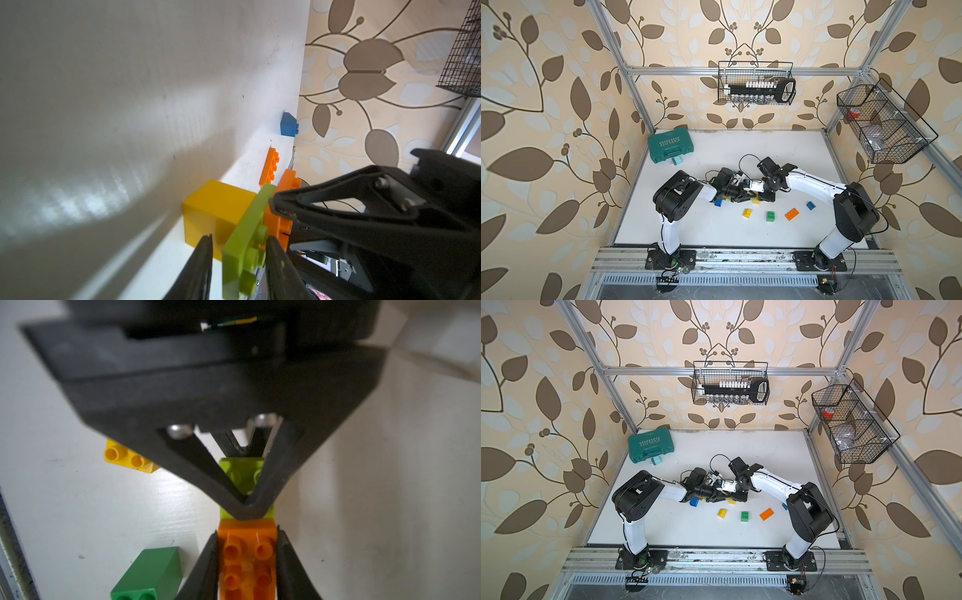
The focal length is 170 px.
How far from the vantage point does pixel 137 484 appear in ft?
0.460

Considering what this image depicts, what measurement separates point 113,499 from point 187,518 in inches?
2.49

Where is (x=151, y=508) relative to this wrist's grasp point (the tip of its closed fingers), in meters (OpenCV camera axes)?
(-0.079, -0.002, 0.049)

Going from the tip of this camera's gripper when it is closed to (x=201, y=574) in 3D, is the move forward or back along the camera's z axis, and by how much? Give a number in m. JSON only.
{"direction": "back", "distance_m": 0.028}

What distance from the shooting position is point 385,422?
5.45 inches

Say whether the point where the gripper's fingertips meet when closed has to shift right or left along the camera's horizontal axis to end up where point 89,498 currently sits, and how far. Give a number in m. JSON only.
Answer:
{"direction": "left", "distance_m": 0.129}

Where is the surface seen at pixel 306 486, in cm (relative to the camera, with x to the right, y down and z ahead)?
(5.6, 3.1, 14.5)

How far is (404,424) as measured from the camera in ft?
0.457

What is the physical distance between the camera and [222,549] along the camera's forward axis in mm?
86

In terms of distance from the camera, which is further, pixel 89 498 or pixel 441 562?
pixel 441 562

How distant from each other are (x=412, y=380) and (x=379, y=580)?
0.174 metres

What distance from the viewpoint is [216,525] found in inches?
5.88

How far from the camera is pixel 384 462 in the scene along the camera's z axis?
5.68 inches

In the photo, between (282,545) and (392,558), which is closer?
(282,545)

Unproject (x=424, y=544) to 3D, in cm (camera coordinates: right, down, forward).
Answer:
(17.2, 8.6, 15.9)

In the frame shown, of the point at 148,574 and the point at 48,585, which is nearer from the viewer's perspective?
the point at 148,574

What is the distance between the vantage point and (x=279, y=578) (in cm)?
8.0

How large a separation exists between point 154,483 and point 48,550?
4.35 inches

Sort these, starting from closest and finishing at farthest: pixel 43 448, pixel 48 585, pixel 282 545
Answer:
pixel 282 545, pixel 43 448, pixel 48 585

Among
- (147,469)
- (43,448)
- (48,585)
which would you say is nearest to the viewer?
(147,469)

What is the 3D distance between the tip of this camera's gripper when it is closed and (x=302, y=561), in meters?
0.097

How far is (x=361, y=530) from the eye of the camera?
0.154 metres

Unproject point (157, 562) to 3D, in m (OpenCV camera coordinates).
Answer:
(-0.070, 0.087, 0.137)

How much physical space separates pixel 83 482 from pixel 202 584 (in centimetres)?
13.9

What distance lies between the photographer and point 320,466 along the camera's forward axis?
0.468 feet

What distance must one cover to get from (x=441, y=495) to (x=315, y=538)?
0.391ft

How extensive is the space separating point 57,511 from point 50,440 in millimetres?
56
